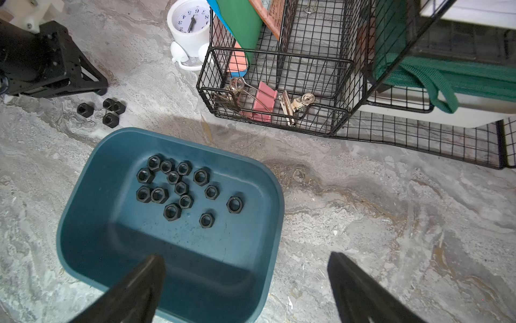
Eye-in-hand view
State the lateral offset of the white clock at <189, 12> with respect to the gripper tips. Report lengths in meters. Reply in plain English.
The lateral shift required before the jaws line up with the white clock at <189, 12> is 0.108m left.
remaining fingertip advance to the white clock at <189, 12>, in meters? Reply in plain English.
Ignoring sideways offset, the white clock at <189, 12> is ahead of the fingertips along the approach axis by 0.331m.
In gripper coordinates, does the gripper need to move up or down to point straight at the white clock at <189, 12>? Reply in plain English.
In the end effector's frame, pointing straight at the white clock at <189, 12> requires the gripper to move up.
